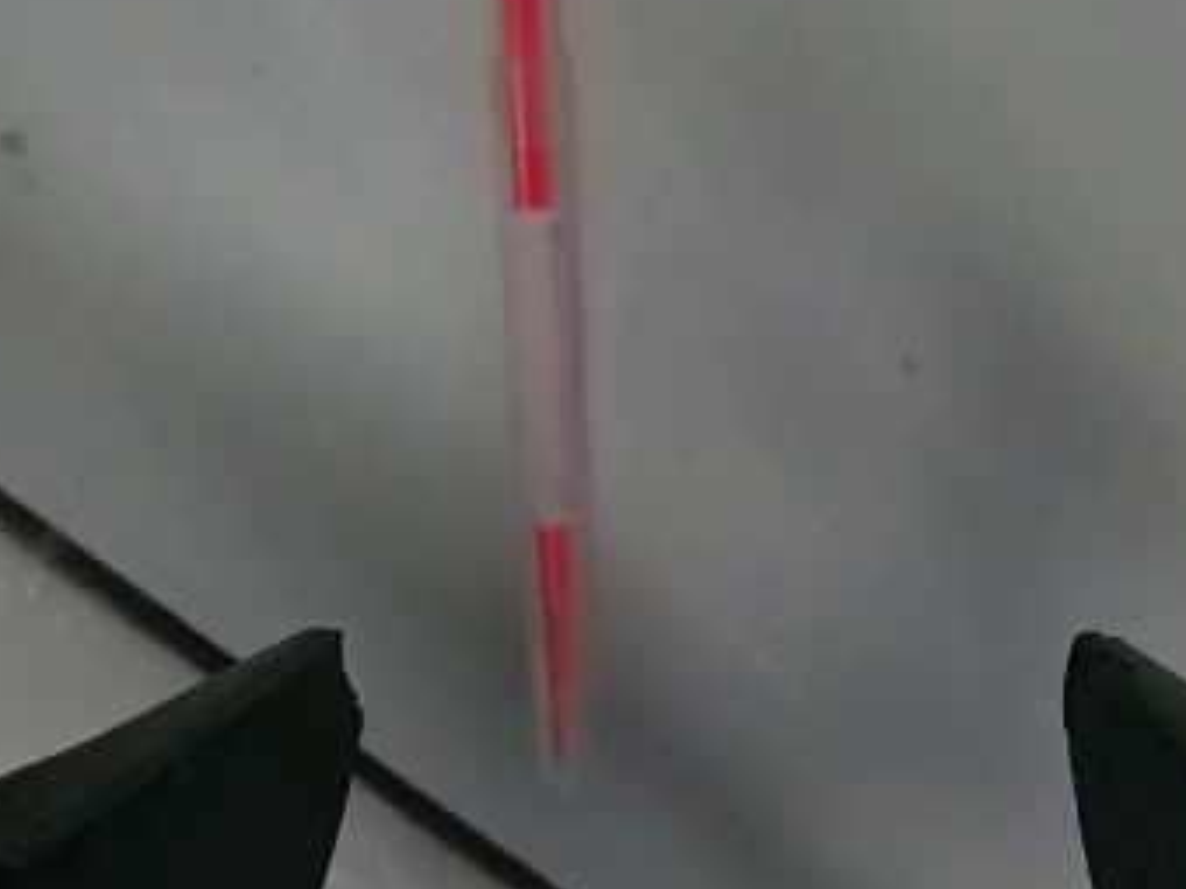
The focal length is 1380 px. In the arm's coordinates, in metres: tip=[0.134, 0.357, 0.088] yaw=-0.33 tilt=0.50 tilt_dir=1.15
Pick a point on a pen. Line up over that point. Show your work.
Pen: pixel (537, 232)
Going straight down, the gripper lands at: (702, 452)
Offset right in the image ≈ -0.024 m
Offset up in the image ≈ 0.035 m
Image right, in the arm's axes = (cos(yaw), sin(yaw)) = (cos(-0.33), sin(-0.33)) = (0.946, -0.324)
Image up, in the arm's axes = (-sin(yaw), cos(yaw)) = (0.324, 0.946)
Move = offset right * image right + offset up * image up = -0.024 * (0.946, -0.324) + 0.035 * (0.324, 0.946) = (-0.011, 0.041) m
Goal = tip + move = (0.134, 0.357) + (-0.011, 0.041) = (0.123, 0.398) m
Distance to move = sqrt((-0.011)^2 + 0.041^2) = 0.042 m
Already lined up (within 0.02 m)? 0.042 >= 0.02, so no
